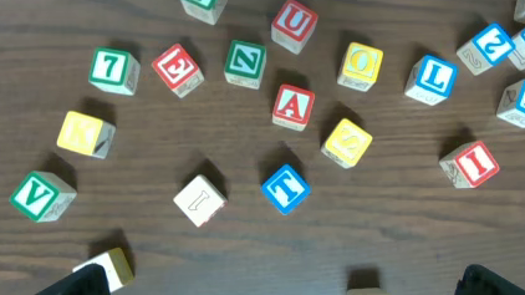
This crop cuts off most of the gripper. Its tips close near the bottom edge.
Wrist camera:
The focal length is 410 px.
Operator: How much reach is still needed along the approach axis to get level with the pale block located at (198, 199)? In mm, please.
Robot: ~200 mm.
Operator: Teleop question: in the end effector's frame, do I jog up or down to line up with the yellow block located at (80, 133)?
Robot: Down.
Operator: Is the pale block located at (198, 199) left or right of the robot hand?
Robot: Left.
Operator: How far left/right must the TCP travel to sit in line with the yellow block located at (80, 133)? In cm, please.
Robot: 16.2 cm to the left.
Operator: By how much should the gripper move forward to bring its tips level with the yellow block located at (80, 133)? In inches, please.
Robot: ~8.9 in.
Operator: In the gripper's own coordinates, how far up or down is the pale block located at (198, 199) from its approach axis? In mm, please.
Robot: 108 mm down.
